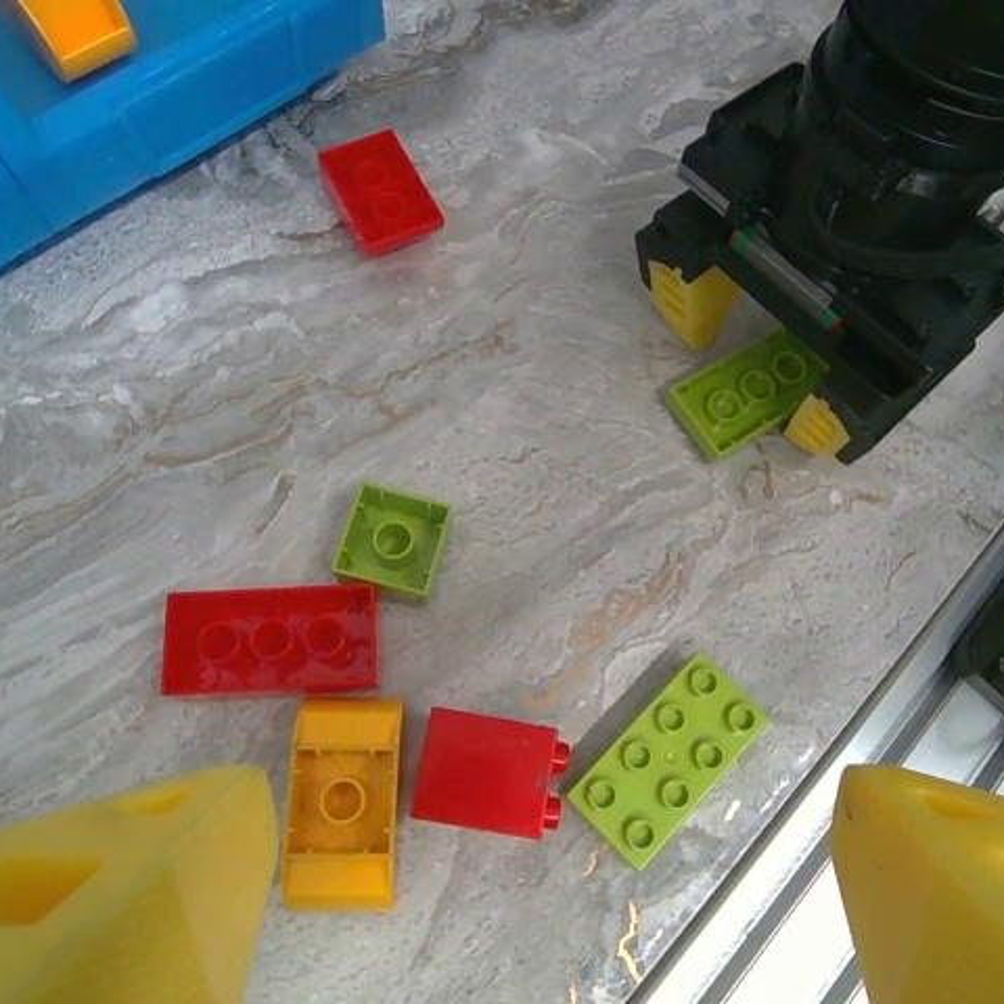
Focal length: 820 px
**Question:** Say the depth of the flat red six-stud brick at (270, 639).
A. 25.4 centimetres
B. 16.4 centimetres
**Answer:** A. 25.4 centimetres

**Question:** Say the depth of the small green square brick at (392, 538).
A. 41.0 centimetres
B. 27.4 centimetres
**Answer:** B. 27.4 centimetres

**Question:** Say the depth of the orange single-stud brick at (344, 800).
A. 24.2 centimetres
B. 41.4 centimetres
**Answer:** A. 24.2 centimetres

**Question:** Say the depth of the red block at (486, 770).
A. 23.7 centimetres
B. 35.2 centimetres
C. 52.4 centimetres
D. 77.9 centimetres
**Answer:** A. 23.7 centimetres

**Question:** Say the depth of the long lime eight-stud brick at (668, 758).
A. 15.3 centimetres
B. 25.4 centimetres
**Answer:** B. 25.4 centimetres

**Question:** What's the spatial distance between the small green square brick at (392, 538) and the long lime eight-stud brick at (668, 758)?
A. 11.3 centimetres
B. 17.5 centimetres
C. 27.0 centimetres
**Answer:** A. 11.3 centimetres

